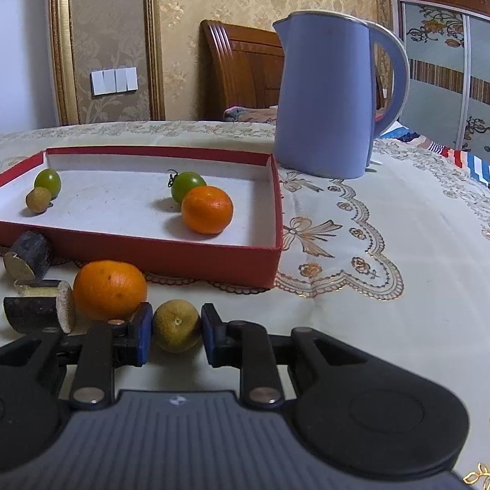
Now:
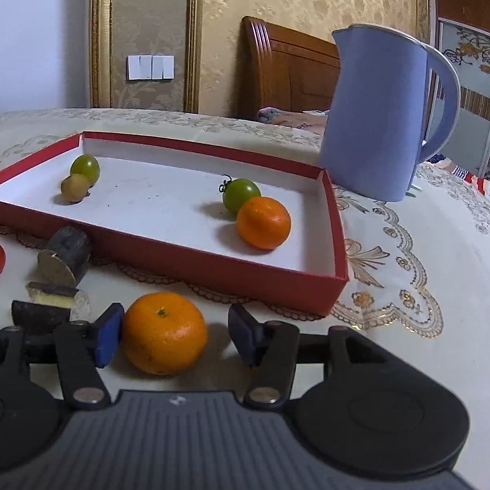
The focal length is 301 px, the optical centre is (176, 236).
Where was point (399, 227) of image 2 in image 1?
[355, 201]
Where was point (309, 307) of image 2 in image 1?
[253, 281]
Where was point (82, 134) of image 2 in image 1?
[45, 152]
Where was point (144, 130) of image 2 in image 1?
[105, 141]
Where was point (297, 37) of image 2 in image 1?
[256, 35]
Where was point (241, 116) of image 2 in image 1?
[203, 118]
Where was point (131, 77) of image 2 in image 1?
[96, 92]
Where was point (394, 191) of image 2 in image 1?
[351, 168]
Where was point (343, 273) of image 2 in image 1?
[280, 243]
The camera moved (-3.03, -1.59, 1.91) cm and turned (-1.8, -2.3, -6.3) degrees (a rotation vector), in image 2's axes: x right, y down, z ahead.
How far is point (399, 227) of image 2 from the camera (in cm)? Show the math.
Same point in image 1: (355, 201)
Lens distortion: too large to triangulate
Estimated depth ≈ 26.7 cm
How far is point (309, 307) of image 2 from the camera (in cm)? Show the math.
Same point in image 1: (253, 281)
Lens distortion: too large to triangulate
Estimated depth ≈ 17.3 cm
